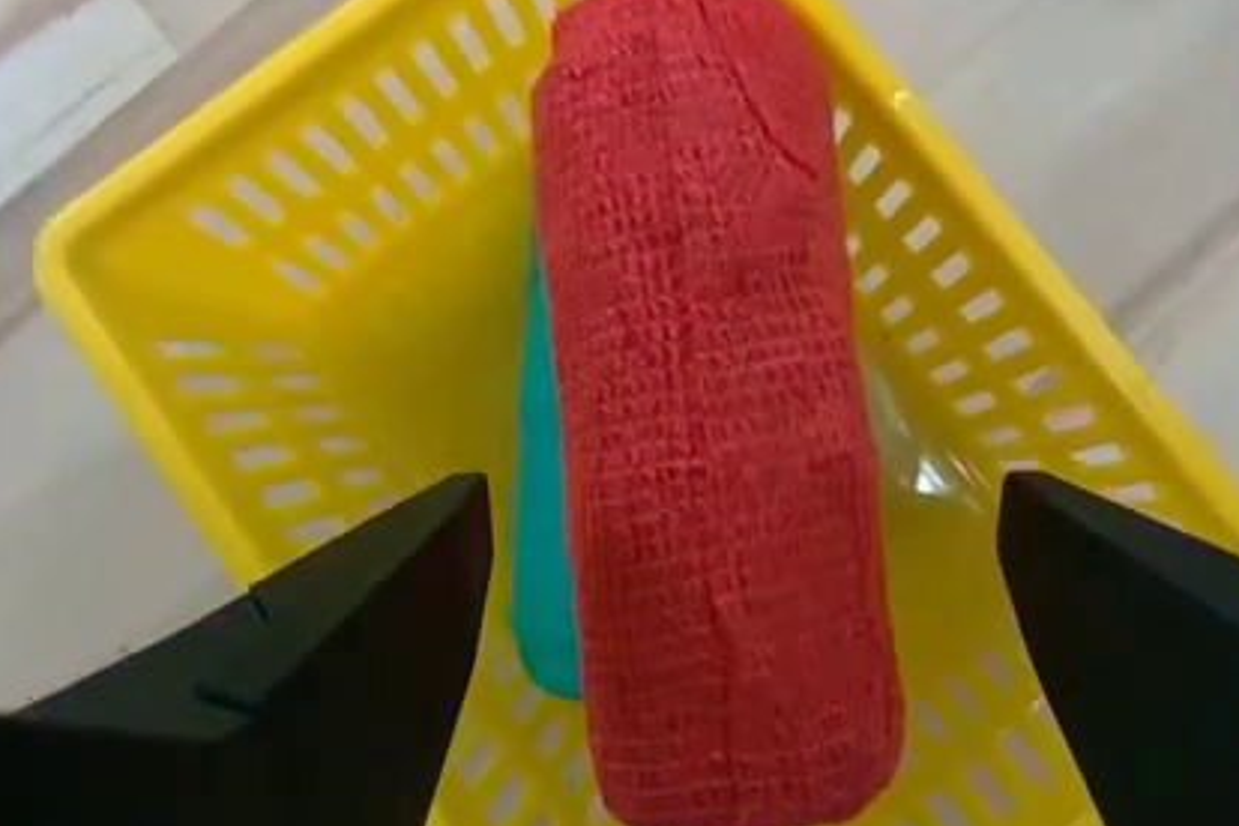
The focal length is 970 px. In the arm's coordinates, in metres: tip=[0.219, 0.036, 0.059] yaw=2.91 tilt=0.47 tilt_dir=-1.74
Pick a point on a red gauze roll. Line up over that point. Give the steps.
Red gauze roll: at (701, 390)
Going straight down, the gripper lands at: (753, 507)
Error right in the image ~ -0.006 m
Error up in the image ~ 0.014 m
Image right, in the arm's axes = (cos(yaw), sin(yaw)) = (cos(2.91), sin(2.91)) = (-0.973, 0.230)
Image up, in the arm's axes = (-sin(yaw), cos(yaw)) = (-0.230, -0.973)
Move = error right * image right + error up * image up = -0.006 * (-0.973, 0.230) + 0.014 * (-0.230, -0.973) = (0.003, -0.015) m
Target = tip + move = (0.219, 0.036) + (0.003, -0.015) = (0.222, 0.021) m
Distance to move = sqrt(0.003**2 + (-0.015)**2) = 0.015 m
Lined up already (within 0.02 m)? 0.015 < 0.02, so yes
